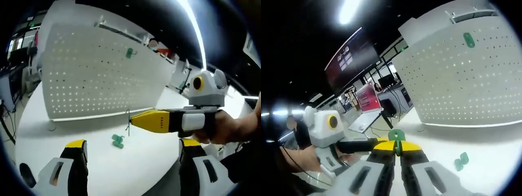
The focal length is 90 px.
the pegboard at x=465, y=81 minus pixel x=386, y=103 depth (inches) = -97
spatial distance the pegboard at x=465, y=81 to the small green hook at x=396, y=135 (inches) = 10
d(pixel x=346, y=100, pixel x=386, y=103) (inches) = 118
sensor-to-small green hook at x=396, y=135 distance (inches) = 5
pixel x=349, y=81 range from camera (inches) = 24
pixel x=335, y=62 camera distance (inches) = 23
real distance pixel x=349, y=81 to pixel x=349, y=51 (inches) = 10
